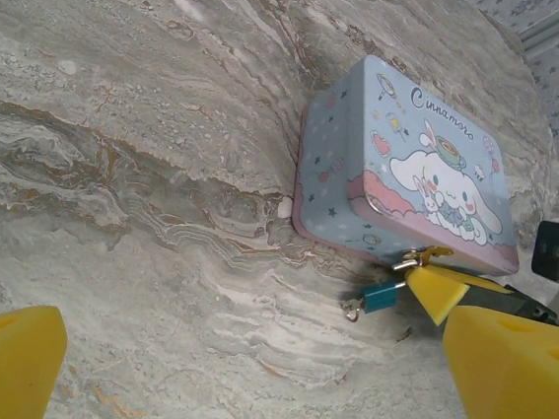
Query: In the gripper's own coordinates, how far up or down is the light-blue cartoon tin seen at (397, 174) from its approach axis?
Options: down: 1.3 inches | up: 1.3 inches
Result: down: 1.3 inches
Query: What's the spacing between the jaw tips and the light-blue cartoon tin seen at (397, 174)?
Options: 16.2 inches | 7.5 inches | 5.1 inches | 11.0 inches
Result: 7.5 inches
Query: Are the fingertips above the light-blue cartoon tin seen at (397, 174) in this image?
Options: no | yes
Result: no
